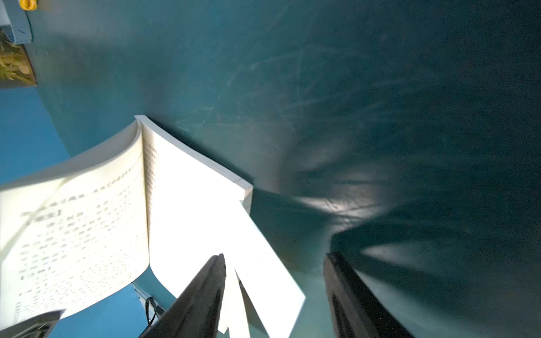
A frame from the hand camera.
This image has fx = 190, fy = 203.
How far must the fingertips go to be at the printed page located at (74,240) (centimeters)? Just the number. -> 14.6
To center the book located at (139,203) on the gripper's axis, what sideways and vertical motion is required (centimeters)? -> 12.0 to the left, 2.0 down
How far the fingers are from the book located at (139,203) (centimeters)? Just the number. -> 14.3
